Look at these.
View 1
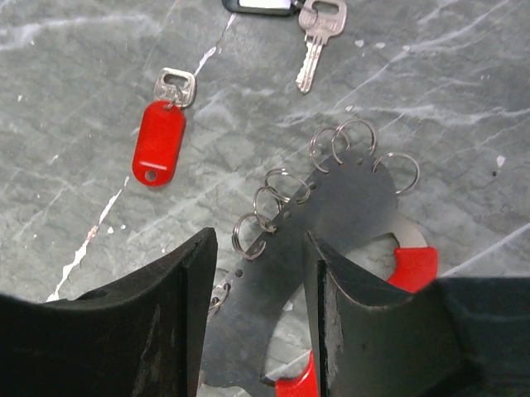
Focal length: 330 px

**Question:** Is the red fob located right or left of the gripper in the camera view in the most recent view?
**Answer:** left

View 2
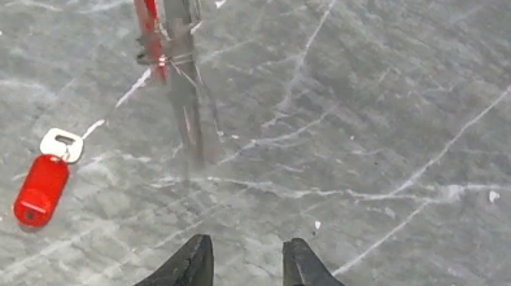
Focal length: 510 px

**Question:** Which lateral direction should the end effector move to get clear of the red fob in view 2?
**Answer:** right

